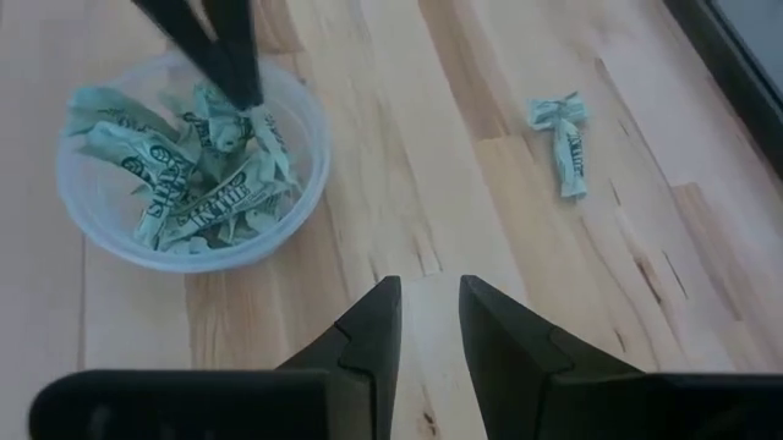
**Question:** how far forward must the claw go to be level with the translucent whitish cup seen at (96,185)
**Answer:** 58 mm

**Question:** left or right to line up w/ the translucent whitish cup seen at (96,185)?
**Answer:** Left

